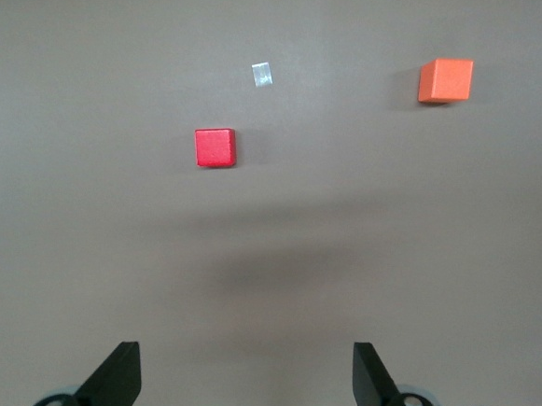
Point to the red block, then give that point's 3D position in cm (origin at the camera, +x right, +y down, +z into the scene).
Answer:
(215,147), at (-7.6, -7.5, 49.1)

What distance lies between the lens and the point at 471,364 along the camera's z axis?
1.979ft

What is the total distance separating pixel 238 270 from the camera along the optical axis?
573 millimetres

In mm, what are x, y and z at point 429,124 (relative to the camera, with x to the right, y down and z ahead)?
(233, -115, 532)

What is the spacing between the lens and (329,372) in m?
0.607

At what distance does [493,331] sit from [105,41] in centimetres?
75.2

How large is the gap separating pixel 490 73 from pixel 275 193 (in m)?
0.352

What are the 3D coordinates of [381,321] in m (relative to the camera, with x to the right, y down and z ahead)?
(0.182, 0.196, 0.589)

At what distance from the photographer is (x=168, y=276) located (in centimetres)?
57.5

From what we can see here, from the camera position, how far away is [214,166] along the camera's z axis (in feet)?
1.785

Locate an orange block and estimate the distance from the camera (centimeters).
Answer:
(446, 80), 47.2 centimeters

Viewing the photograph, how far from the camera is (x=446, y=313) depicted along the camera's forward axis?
58.6 centimetres

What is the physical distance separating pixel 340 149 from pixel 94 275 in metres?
0.435

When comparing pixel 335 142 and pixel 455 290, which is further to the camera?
pixel 455 290

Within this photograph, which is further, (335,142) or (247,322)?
(247,322)

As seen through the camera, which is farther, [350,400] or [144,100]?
[350,400]

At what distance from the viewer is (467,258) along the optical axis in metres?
0.569

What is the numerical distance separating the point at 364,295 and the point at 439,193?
198mm

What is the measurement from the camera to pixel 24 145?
1.764 feet
